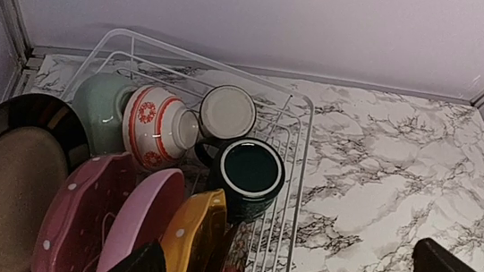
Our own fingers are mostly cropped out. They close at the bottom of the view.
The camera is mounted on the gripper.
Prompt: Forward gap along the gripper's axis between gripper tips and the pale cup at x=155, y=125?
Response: About 22.2 centimeters, forward only.

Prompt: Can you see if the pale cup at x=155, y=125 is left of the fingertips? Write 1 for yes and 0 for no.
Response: 1

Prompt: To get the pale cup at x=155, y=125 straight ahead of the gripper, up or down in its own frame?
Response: Go down.

